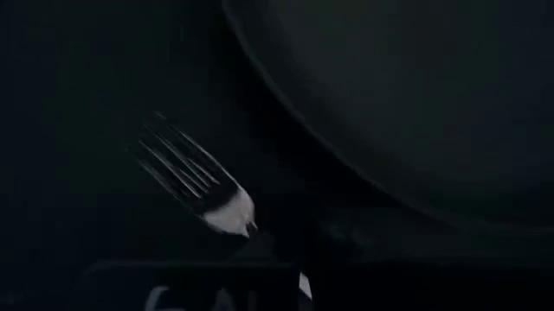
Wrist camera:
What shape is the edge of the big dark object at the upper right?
Its edge is curved, like part of a circle.
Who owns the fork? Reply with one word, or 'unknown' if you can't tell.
Unknown
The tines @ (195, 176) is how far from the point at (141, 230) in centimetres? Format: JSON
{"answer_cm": 3.1}
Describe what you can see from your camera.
The view is very dark, with a fork lying on a dark surface near the middle. Part of a large dark object with a curved rim fills the upper right. Along the bottom there is a dark shape with some pale markings, too dim to make out clearly.
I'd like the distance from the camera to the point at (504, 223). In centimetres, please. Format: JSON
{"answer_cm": 13.3}
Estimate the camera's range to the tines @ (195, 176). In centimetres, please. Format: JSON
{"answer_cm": 12.2}
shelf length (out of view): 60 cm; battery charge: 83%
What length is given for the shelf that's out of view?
The shelf's length is given as 60 cm.
